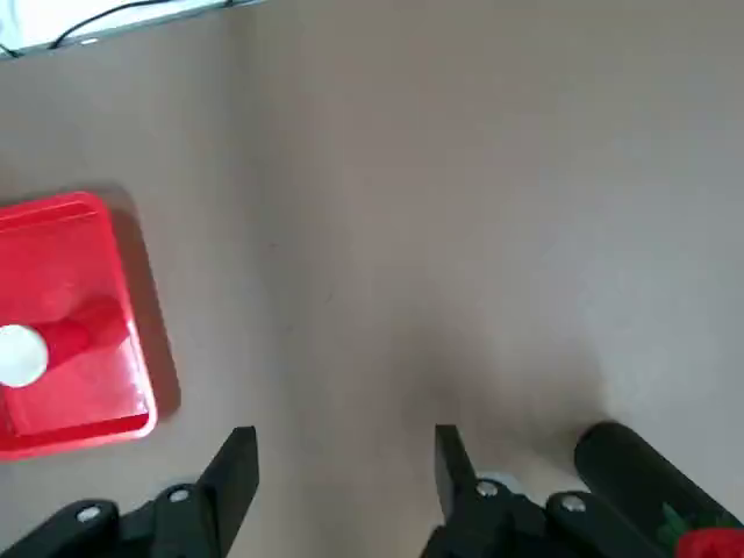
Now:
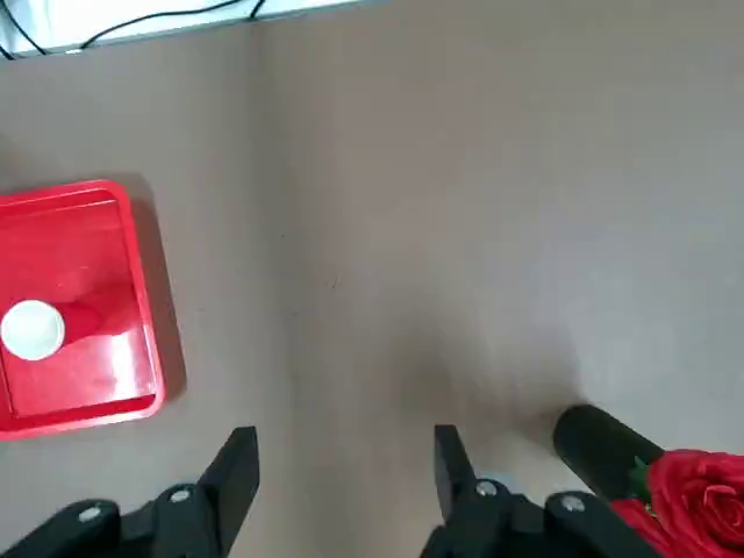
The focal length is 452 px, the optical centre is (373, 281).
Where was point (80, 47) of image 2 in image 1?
[51, 46]
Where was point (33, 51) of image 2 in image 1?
[3, 54]
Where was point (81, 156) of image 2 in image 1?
[60, 165]
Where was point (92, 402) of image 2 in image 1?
[88, 421]
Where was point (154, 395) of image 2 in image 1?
[147, 414]
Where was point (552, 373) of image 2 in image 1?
[573, 388]
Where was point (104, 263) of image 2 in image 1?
[89, 278]
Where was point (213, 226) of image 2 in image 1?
[199, 235]
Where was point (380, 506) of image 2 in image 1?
[387, 527]
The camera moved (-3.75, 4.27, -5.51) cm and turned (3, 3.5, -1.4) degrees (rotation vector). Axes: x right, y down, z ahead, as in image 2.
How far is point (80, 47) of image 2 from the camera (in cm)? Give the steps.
In image 1: (51, 46)
Lens distortion: small
With the camera's turn undone = (51, 46) rotated by (-3, -3.5, 1.4) degrees = (23, 57)
Parallax in x = 23 - 80 = -57 px
Pixels from centre = 23 - 373 = -350 px
Depth = (focal length * move right - pixels from centre * move ahead) / parallax = (452 * (-3.75) - (-350) * (-5.51)) / (-57) = (-1695 - 1928.5) / (-57) = -3623.5 / (-57) = 63.6 cm
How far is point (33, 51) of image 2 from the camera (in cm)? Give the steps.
In image 1: (3, 54)
Lens distortion: small
With the camera's turn undone = (3, 54) rotated by (-3, -3.5, 1.4) degrees = (-29, 62)
Parallax in x = -29 - 33 = -62 px
Pixels from centre = -29 - 373 = -402 px
Depth = (focal length * move right - pixels from centre * move ahead) / parallax = (452 * (-3.75) - (-402) * (-5.51)) / (-62) = (-1695 - 2215.02) / (-62) = -3910.02 / (-62) = 63.1 cm
